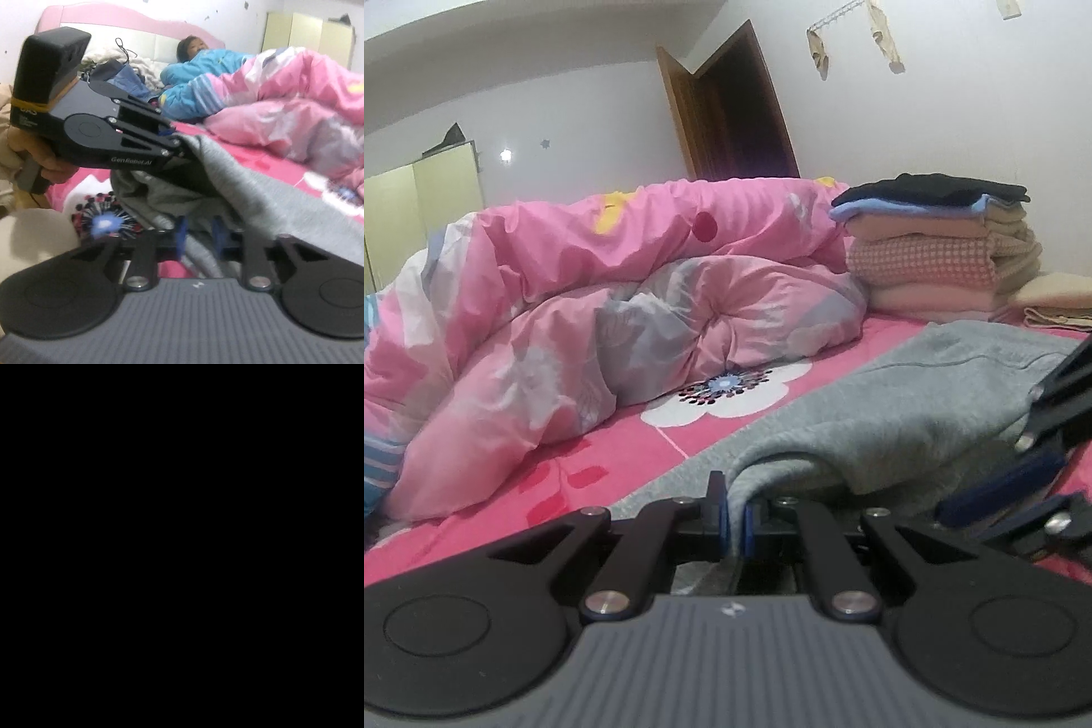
| depth of the beige cushion at 26,238 (m) | 0.183 |
| distance camera to point 99,54 (m) | 0.854 |
| point 189,6 distance from lens (m) | 1.206 |
